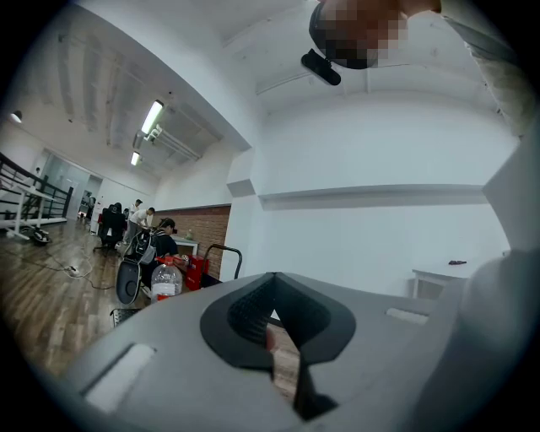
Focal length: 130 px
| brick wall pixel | (198, 232) |
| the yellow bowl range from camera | Not found. |
